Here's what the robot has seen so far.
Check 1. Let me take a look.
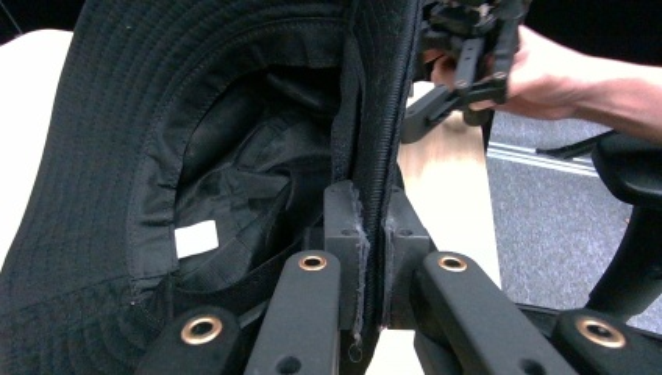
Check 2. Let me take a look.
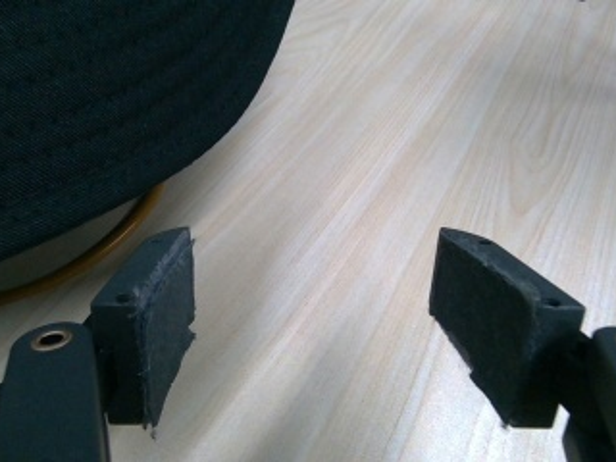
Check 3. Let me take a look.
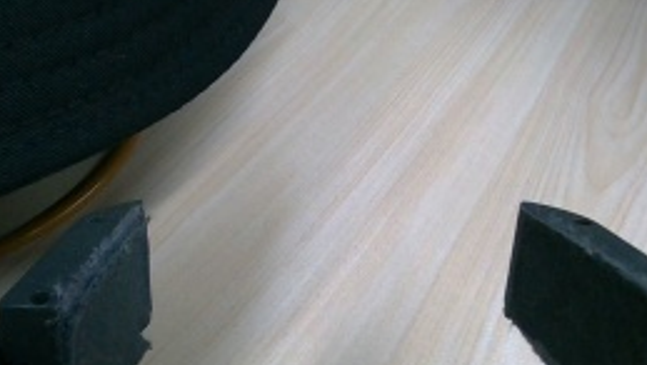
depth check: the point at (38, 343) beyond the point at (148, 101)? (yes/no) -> No
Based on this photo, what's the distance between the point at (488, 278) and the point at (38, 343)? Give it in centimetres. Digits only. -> 15.6
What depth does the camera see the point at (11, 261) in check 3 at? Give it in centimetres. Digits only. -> 16.8
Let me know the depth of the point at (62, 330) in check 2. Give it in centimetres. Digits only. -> 6.5
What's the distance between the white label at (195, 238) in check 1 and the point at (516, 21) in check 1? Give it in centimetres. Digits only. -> 26.9
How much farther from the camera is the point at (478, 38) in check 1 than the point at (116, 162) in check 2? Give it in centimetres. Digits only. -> 12.0
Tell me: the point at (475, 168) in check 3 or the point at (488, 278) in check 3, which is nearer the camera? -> point at (488, 278) in check 3
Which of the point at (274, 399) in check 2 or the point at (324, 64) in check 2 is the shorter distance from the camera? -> point at (274, 399) in check 2
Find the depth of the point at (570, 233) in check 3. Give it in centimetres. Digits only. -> 8.8
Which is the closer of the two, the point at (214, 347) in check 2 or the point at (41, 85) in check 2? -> point at (41, 85) in check 2
